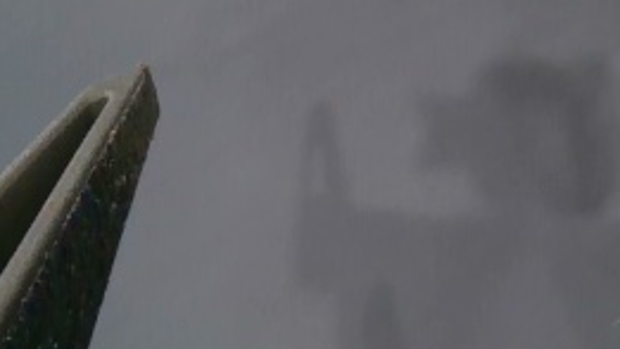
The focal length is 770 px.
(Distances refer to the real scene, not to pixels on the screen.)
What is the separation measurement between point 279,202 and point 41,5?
105 millimetres

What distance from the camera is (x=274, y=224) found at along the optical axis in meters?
0.259

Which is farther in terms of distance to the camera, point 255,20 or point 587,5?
point 255,20

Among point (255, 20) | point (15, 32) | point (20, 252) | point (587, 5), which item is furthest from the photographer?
point (15, 32)

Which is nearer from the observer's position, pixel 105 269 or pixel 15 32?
pixel 105 269

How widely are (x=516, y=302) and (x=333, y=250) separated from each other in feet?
0.200

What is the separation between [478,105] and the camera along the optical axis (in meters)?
0.237

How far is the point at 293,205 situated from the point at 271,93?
0.122 feet

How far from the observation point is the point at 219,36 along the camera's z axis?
0.835ft

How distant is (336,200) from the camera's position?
253 millimetres

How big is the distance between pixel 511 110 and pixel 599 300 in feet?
0.215

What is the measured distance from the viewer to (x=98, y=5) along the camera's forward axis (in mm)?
263

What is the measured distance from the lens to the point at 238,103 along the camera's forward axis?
10.08 inches

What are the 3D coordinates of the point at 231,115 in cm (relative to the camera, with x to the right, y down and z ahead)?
(-2.5, -2.0, 25.7)

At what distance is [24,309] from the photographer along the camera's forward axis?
86 millimetres

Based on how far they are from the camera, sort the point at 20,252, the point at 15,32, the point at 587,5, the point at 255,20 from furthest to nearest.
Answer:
the point at 15,32 → the point at 255,20 → the point at 587,5 → the point at 20,252

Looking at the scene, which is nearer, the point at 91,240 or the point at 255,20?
the point at 91,240

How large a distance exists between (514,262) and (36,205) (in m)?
0.172

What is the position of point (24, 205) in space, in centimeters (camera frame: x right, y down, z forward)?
(-3.6, 0.4, 10.2)

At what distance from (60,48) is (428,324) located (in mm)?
154

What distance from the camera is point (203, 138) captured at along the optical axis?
26.1cm

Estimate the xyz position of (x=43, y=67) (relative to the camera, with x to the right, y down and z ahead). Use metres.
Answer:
(-0.090, -0.037, 0.271)

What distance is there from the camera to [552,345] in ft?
0.793
